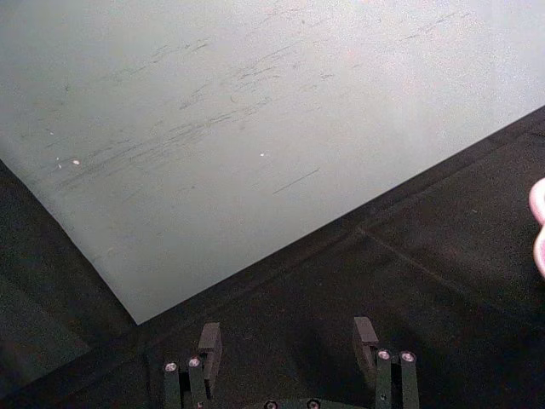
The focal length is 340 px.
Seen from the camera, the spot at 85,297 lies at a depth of 60.1 centimeters.
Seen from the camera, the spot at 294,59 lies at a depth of 67.5 centimeters.
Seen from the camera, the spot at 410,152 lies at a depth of 84.1 centimeters.
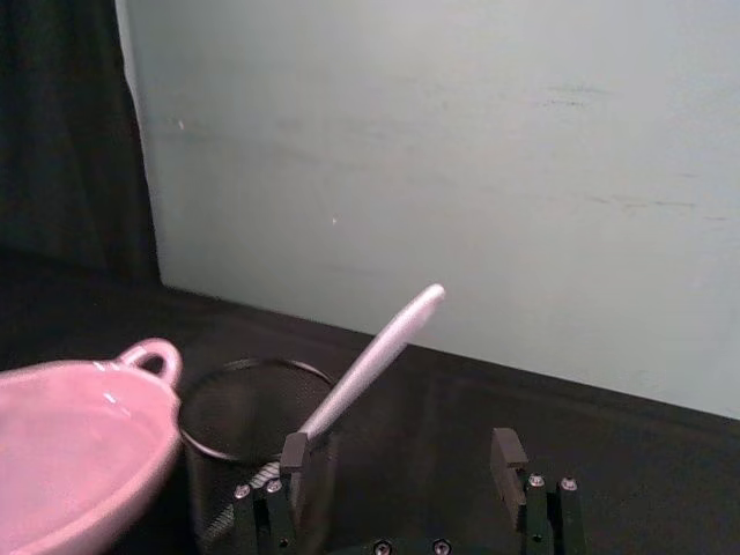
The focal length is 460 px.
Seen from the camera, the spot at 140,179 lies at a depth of 89.1 centimeters.
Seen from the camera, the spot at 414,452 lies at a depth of 36.6 centimeters.
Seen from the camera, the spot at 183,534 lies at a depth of 29.3 centimeters.
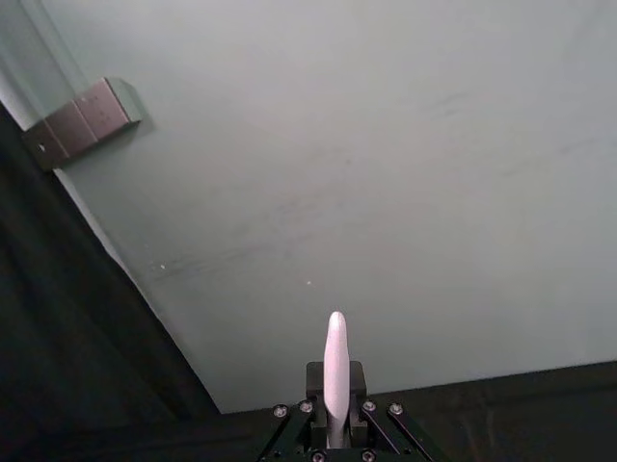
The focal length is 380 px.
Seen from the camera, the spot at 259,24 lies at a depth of 62.3 centimeters.
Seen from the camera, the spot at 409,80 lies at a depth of 60.6 centimeters.
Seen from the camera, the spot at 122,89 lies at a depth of 70.9 centimeters.
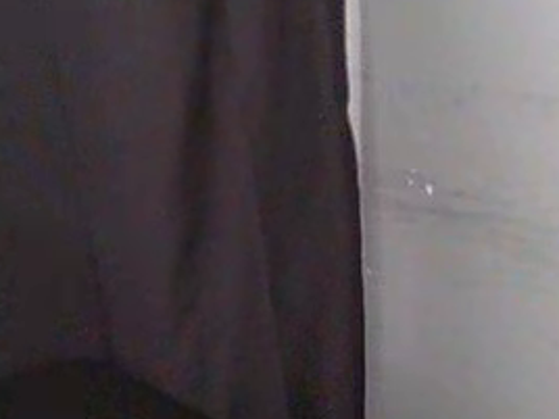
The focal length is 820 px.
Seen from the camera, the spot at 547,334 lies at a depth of 83.2 centimeters.
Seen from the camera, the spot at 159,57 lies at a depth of 86.7 centimeters.
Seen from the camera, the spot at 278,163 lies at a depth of 93.6 centimeters.
